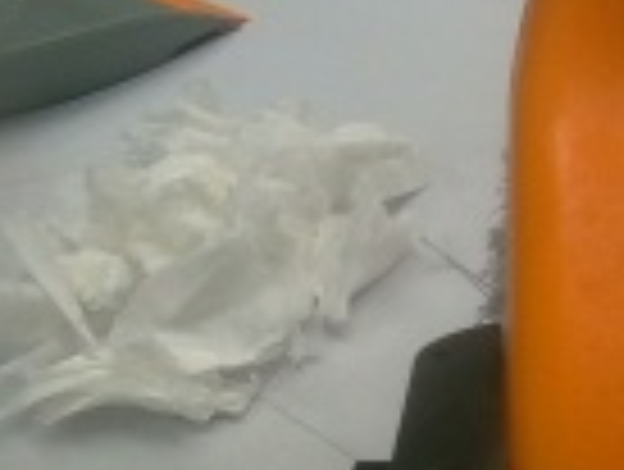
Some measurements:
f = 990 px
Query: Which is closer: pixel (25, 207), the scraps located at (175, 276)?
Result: The scraps located at (175, 276) is in front.
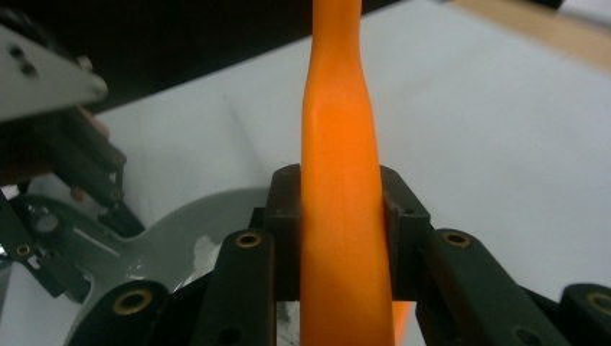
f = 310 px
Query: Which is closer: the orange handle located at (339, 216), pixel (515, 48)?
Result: The orange handle located at (339, 216) is in front.
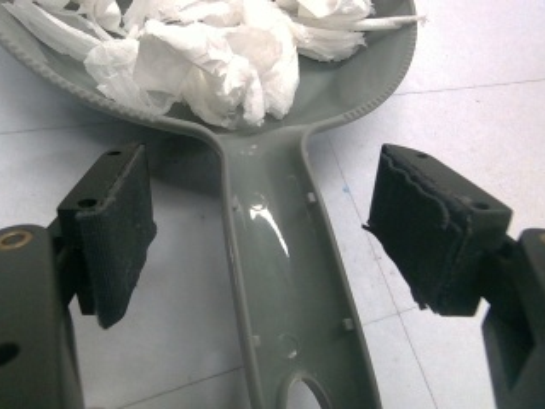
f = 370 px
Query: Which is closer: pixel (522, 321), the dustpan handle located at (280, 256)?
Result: Pixel (522, 321) is in front.
